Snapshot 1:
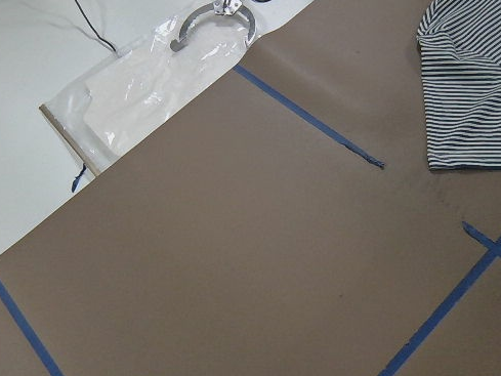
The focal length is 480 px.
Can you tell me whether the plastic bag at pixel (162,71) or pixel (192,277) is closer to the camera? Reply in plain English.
Pixel (192,277), it seems.
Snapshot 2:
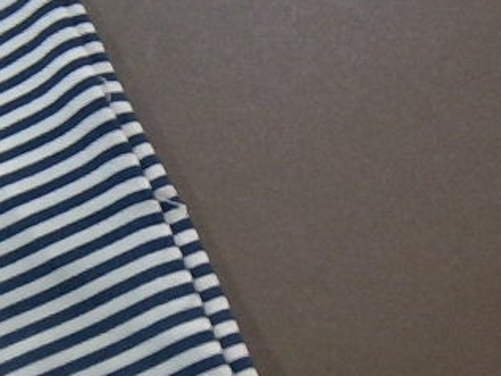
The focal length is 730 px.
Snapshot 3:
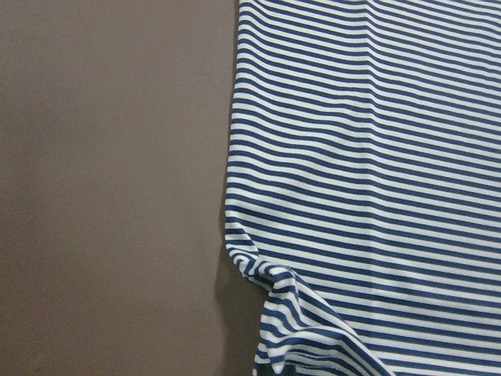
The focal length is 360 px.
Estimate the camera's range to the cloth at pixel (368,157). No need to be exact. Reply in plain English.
216 millimeters.
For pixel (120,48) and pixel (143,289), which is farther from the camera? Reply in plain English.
Pixel (120,48) is further.
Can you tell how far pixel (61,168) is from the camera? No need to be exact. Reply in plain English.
Depth: 190 millimeters.
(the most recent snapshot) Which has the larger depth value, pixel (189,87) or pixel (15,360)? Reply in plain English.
Pixel (189,87).
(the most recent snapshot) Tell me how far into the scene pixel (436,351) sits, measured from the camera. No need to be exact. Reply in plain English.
Around 195 millimeters.
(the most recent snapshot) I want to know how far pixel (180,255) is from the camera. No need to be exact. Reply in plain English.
About 188 millimeters from the camera.
